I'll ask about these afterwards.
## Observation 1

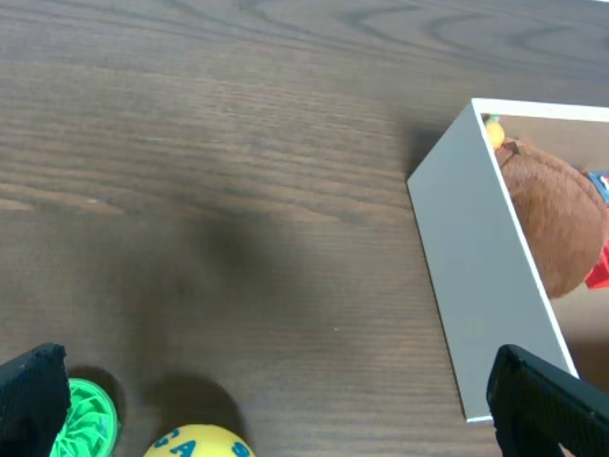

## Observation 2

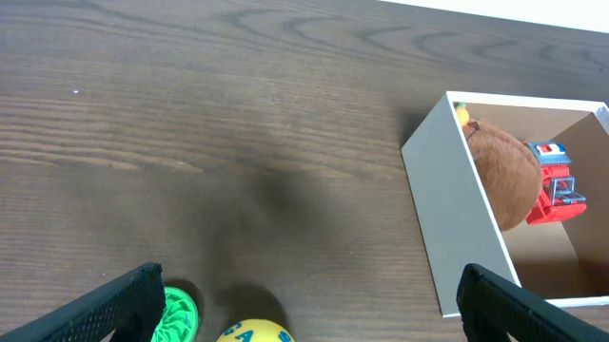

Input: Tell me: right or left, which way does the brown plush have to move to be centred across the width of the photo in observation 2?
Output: left
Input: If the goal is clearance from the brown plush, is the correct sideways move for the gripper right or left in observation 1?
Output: left
